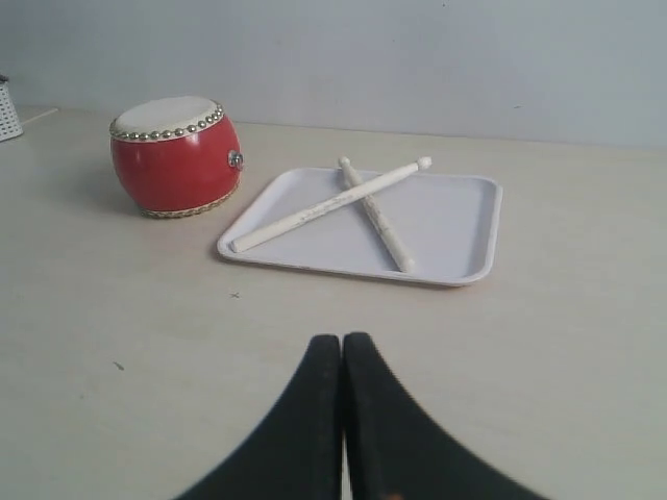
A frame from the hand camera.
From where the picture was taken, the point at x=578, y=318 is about 390 mm away.
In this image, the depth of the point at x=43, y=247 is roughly 573 mm.
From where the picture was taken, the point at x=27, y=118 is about 1011 mm away.
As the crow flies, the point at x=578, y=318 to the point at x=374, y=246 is 185 mm.
